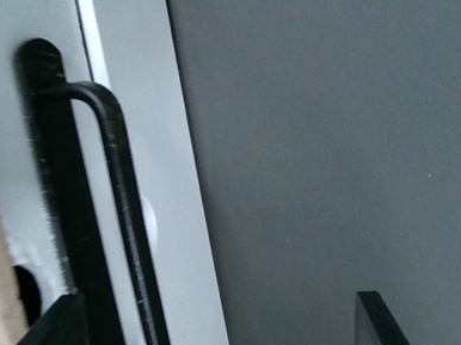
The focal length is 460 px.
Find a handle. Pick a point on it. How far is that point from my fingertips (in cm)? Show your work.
Where the fingertips would meet: pixel (221, 323), depth: about 16.4 cm
Handle: pixel (49, 94), depth: about 19.8 cm
Forward = object depth - fingertip depth = 19.8 - 16.4 = 3.4 cm
Right of the fingertips: about -7.6 cm
Down from the fingertips: about -8.5 cm
Total distance = sqrt(forward^2 + right^2 + down^2) = sqrt(3.4^2 + (-7.6)^2 + (-8.5)^2) = 11.9 cm
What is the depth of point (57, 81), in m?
0.209
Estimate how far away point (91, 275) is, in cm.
21.9
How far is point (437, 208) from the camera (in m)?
0.333
